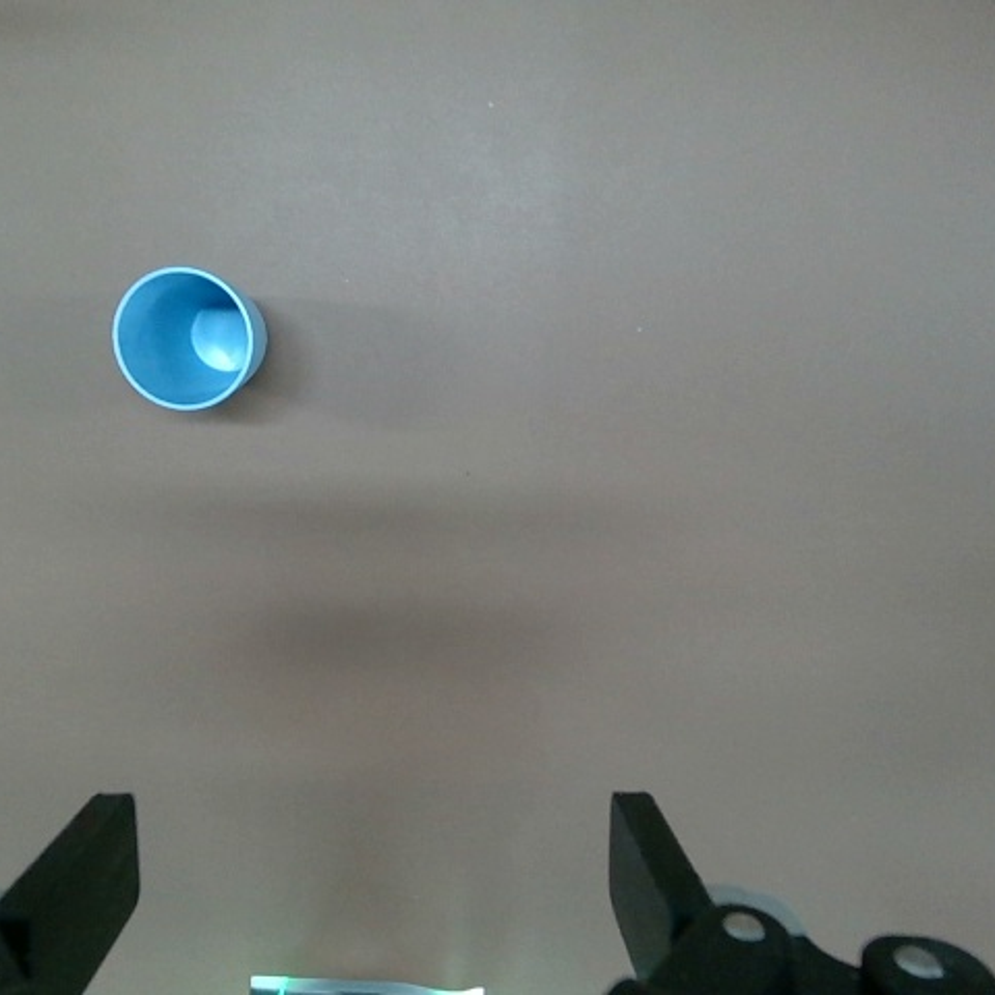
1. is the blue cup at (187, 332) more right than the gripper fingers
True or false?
false
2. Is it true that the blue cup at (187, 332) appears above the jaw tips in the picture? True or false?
true
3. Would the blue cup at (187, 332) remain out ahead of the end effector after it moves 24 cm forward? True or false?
true
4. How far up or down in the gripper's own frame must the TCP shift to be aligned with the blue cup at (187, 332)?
up 14.6 cm
